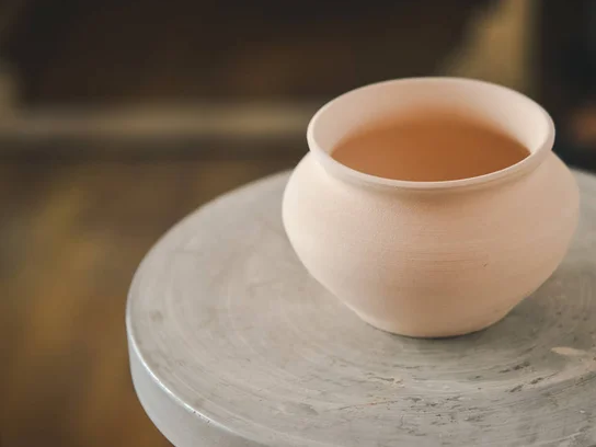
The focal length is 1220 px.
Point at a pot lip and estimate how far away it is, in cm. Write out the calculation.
Position in the image: (430, 184)
Endpoints: (309, 149), (552, 140)
Apparent size = √((552 − 309)² + (149 − 140)²) = 243 px
Actual size ≈ 10.1 cm
Distance from the camera = focal length × actual size / apparent size = 1220 × 10.1 / 243 = 50.7 cm
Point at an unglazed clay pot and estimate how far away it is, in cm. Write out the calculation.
Position in the image: (432, 220)
Endpoints: (283, 220), (576, 209)
Apparent size = √((576 − 283)² + (220 − 209)²) = 293 px
Actual size ≈ 12.3 cm
Distance from the camera = focal length × actual size / apparent size = 1220 × 12.3 / 293 = 51.2 cm
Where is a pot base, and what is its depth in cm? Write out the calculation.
Position in the image: (433, 331)
Endpoints: (350, 309), (512, 309)
Apparent size = 512 − 350 = 162 px
Actual size ≈ 7.2 cm
Distance from the camera = focal length × actual size / apparent size = 1220 × 7.2 / 162 = 54.2 cm
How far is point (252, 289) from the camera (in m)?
0.589
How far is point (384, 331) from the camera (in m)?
0.556
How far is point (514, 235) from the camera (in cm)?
50.5
